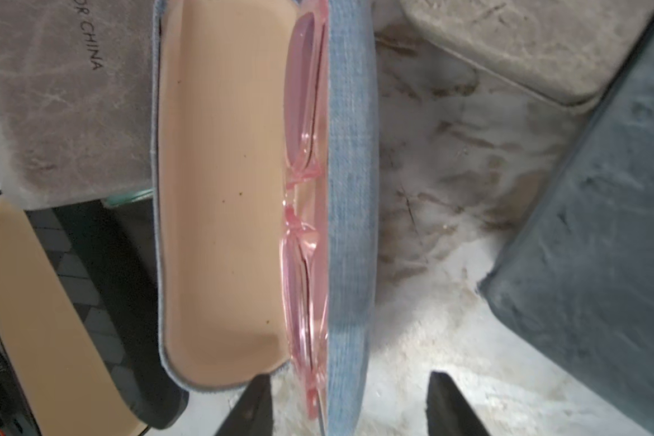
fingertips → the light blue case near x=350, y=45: 86 millimetres
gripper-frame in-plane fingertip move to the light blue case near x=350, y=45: 1 millimetre to the left, 72 millimetres up
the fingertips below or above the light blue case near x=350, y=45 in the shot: below
